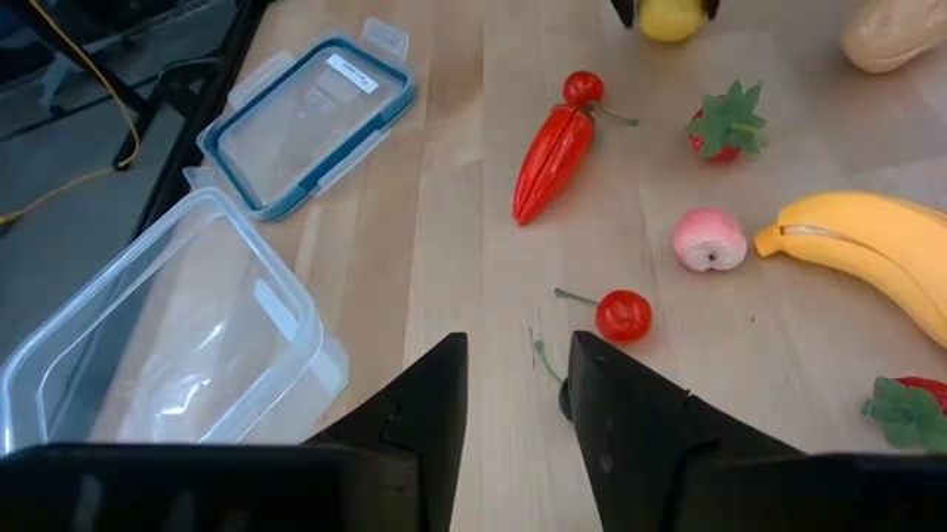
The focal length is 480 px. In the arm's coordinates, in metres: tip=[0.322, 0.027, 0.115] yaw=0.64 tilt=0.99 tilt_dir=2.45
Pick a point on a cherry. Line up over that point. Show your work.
Cherry: at (622, 314)
Spot straight below the gripper: (602, 468)
Gap right in the picture ~ 0.020 m
Gap up in the picture ~ 0.062 m
Picture right, in the arm's axes = (cos(yaw), sin(yaw)) = (cos(0.64), sin(0.64)) = (0.802, 0.597)
Picture up, in the arm's axes = (-sin(yaw), cos(yaw)) = (-0.597, 0.802)
Move = gap right * picture right + gap up * picture up = 0.020 * (0.802, 0.597) + 0.062 * (-0.597, 0.802) = (-0.021, 0.062) m
New position = tip + move = (0.322, 0.027) + (-0.021, 0.062) = (0.301, 0.089) m
Distance to move = sqrt((-0.021)**2 + 0.062**2) = 0.065 m
Already lined up (within 0.02 m)? 0.065 >= 0.02, so no
